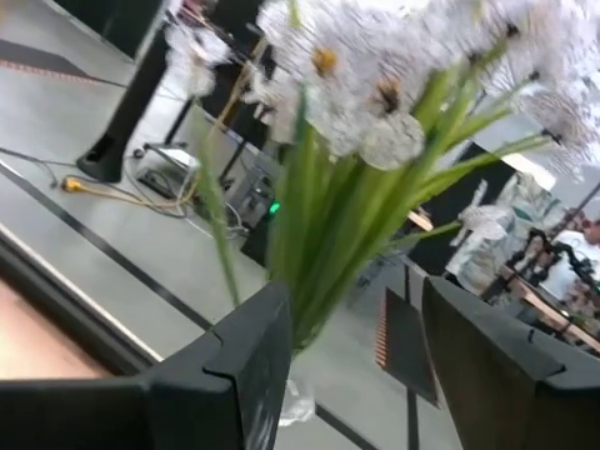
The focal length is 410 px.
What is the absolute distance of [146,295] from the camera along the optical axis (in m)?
1.81

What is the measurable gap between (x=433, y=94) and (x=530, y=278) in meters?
3.59

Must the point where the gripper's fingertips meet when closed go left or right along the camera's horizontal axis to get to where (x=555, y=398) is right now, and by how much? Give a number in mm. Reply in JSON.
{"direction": "right", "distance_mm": 19}

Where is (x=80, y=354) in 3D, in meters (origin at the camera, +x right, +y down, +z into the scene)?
(-0.162, 0.096, 0.303)

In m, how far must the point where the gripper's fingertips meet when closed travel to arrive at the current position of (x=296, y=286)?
0.08

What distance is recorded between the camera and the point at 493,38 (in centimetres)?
14.7

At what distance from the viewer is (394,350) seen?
2.71m

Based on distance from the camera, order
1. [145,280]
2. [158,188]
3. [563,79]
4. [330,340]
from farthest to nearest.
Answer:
1. [158,188]
2. [330,340]
3. [145,280]
4. [563,79]

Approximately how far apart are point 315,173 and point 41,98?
3.53 metres

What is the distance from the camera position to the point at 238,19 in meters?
2.87

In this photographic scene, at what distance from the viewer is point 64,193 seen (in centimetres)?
214.5

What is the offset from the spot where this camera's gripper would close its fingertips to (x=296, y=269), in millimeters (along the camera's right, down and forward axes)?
(-18, 1, 75)

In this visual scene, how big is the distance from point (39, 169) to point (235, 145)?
1.40 meters

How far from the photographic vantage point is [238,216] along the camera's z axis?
9.999ft

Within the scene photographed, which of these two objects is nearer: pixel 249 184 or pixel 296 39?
pixel 296 39

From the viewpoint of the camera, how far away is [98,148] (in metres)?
2.47

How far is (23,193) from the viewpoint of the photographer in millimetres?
1947

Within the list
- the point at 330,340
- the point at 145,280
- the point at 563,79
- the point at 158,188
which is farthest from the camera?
the point at 158,188

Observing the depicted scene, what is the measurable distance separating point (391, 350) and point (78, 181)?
2.18 m

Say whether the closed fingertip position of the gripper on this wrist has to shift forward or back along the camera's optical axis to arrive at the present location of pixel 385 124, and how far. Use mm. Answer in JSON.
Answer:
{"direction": "forward", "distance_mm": 47}

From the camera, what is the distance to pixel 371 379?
2.21 metres

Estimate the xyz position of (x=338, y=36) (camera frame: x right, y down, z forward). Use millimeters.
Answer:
(15, -73, 155)

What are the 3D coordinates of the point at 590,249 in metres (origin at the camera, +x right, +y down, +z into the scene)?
(2.309, 0.194, 3.041)

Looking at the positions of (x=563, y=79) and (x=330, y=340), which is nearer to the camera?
(x=563, y=79)

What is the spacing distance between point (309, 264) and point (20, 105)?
319.9cm

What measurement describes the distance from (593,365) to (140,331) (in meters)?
1.73

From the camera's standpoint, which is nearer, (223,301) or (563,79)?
(563,79)
